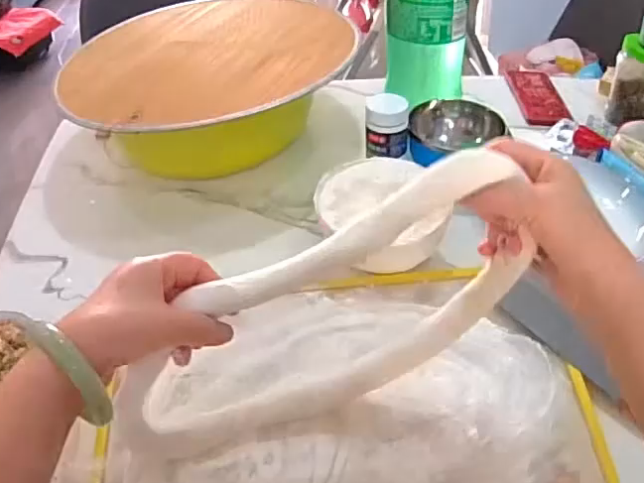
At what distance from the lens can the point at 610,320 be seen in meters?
0.333

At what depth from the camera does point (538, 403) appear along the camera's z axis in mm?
489

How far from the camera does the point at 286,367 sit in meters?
0.529

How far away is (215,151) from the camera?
30.75 inches

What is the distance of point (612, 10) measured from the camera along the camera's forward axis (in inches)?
51.88

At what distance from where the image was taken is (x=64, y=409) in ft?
1.028

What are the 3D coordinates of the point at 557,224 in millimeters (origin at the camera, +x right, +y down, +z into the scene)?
(139, -13, 344)

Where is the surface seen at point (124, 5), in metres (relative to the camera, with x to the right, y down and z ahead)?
(-0.333, -0.414, 0.956)

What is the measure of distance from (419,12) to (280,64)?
17.9 centimetres

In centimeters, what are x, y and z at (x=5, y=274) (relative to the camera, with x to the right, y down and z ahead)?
(-38.7, 3.0, 67.5)

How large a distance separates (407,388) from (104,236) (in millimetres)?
407

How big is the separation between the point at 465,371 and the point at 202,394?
0.232m

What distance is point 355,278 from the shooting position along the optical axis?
0.606 meters

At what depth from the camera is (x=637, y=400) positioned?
32.1 centimetres

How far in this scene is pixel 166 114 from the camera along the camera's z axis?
65.2cm
